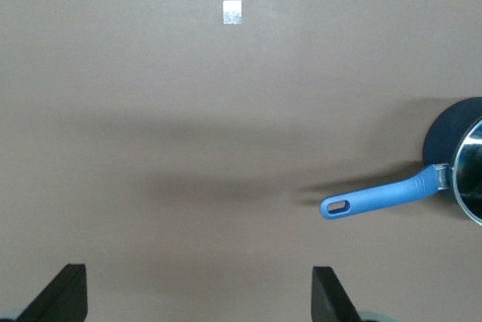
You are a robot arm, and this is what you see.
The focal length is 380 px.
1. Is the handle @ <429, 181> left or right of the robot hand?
Should be right.
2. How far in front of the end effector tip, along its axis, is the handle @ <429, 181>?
Approx. 31.4 cm.
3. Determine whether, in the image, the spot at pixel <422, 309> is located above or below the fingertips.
In the image, the spot at pixel <422, 309> is below the fingertips.
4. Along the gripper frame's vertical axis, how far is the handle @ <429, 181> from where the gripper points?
Move the gripper 3.1 cm down.
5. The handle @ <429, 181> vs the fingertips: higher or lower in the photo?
In the photo, the handle @ <429, 181> appears higher than the fingertips.
